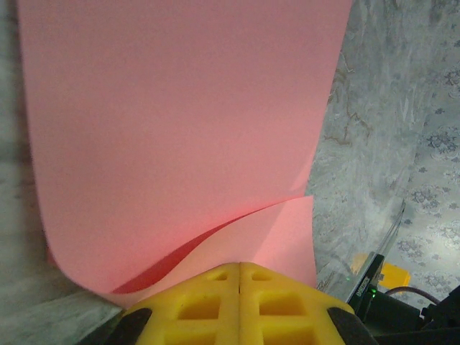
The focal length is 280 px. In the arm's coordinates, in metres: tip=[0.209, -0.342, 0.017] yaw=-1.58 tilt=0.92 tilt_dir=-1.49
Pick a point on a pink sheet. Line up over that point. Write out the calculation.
Pink sheet: pixel (176, 111)
Going straight down, the gripper lands at: (228, 274)
Error right in the image ≈ -0.018 m
Error up in the image ≈ 0.057 m
Image right, in the arm's axes = (cos(yaw), sin(yaw)) = (cos(-1.58), sin(-1.58)) = (-0.009, -1.000)
Image up, in the arm's axes = (-sin(yaw), cos(yaw)) = (1.000, -0.009)
Move = error right * image right + error up * image up = -0.018 * (-0.009, -1.000) + 0.057 * (1.000, -0.009) = (0.057, 0.017) m
New position = tip + move = (0.209, -0.342) + (0.057, 0.017) = (0.266, -0.325) m
Length of the move = sqrt(0.057^2 + 0.017^2) = 0.059 m
Lined up before the move (within 0.02 m)? 0.059 >= 0.02, so no
